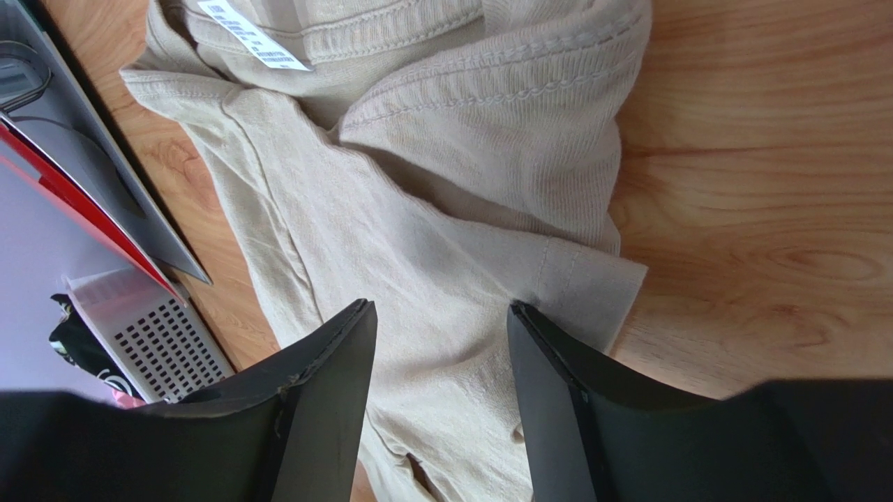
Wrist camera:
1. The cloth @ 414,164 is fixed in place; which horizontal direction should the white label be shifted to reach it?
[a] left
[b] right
[b] right
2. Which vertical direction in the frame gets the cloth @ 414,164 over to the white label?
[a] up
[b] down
[a] up
